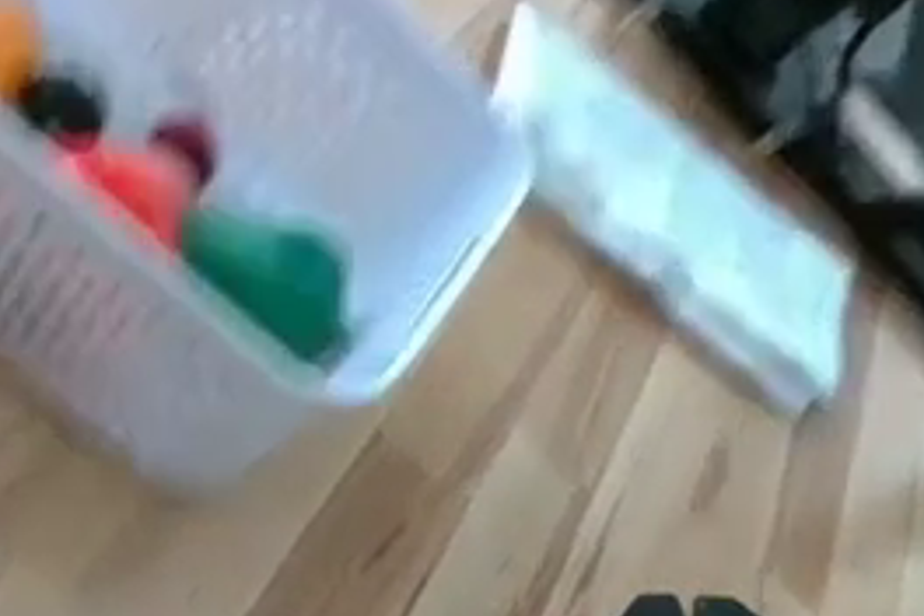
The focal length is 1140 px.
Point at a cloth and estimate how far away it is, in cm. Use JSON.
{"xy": [747, 278], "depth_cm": 58.5}
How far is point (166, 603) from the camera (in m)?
0.310
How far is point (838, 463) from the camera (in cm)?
59.2
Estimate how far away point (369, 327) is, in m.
0.349
